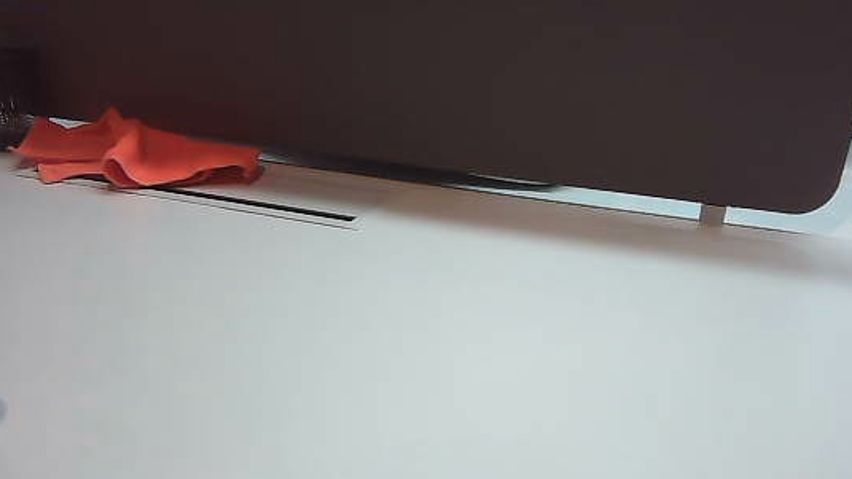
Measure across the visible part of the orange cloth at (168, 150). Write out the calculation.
Actual size ≈ 27.4 cm
Opposite edges: (23, 142), (257, 156)
Size in the image = sqrt((257 - 23)^2 + (156 - 142)^2) = 234 px
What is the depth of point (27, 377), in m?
0.43
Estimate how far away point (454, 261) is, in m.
0.61
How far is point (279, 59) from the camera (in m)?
0.77
